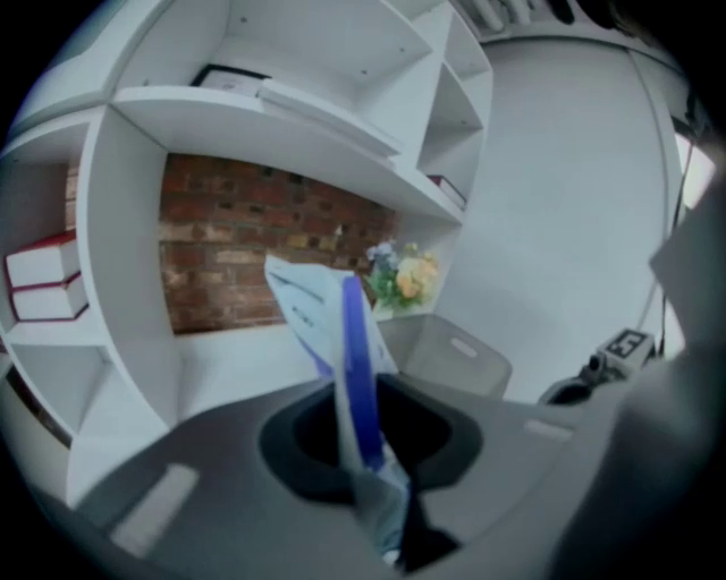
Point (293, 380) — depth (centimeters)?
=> 41 cm
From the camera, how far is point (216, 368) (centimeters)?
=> 34 cm
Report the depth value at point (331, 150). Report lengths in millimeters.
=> 197 mm
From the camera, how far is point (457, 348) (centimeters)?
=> 41 cm
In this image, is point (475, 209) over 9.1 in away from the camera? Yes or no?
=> yes
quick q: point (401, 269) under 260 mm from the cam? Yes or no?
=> no
